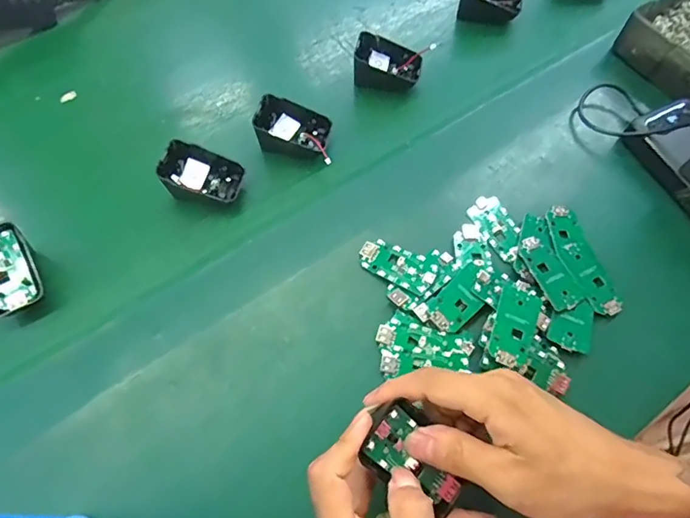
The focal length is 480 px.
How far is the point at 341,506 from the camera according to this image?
242 mm

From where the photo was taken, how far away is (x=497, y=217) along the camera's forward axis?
0.42 metres

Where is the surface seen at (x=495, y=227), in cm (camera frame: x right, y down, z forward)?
(13.0, -2.8, 41.6)

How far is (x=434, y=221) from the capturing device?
1.399 ft

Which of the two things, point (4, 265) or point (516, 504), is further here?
point (4, 265)

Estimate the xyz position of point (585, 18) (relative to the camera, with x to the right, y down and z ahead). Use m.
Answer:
(0.286, -0.285, 0.570)

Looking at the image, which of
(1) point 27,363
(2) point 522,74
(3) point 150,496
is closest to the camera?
(3) point 150,496

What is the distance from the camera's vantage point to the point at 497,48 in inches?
21.71

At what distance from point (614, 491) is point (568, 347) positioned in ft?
0.47

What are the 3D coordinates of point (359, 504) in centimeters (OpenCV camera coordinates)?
(0.9, 14.3, 28.0)

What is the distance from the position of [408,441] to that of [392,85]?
13.78 inches

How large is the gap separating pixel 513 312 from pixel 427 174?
148 mm

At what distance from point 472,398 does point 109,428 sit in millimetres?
250

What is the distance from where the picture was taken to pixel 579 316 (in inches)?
14.90

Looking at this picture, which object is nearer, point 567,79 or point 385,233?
point 385,233

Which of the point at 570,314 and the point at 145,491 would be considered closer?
the point at 145,491

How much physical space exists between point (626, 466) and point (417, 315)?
16.8cm

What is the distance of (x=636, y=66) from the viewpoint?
1.664ft

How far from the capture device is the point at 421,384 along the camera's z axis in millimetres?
276

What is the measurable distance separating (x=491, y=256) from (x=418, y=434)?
179mm

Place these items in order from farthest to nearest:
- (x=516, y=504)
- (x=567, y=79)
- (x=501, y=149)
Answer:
(x=567, y=79) > (x=501, y=149) > (x=516, y=504)

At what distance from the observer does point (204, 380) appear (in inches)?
14.22

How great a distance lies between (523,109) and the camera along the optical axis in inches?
18.62
